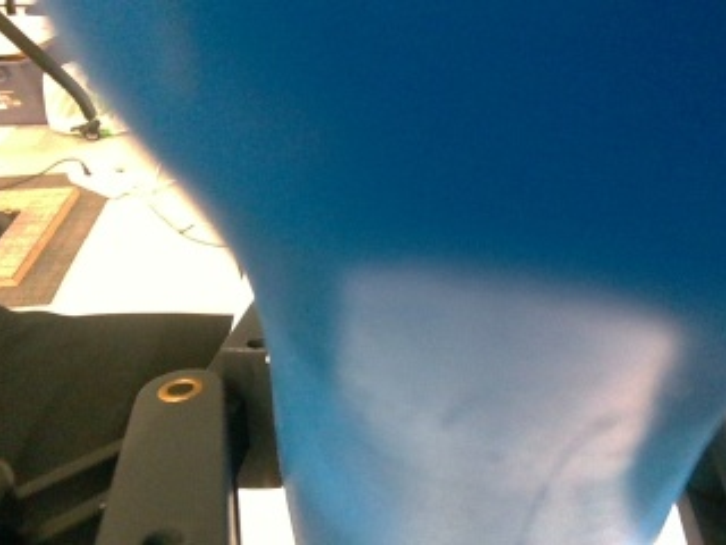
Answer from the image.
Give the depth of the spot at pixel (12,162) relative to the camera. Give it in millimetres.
2124
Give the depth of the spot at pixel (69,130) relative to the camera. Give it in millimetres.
2303
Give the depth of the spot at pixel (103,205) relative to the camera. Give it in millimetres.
1783
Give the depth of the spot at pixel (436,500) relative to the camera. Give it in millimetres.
67
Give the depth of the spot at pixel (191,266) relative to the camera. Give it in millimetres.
1461
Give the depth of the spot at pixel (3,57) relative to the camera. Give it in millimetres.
2235
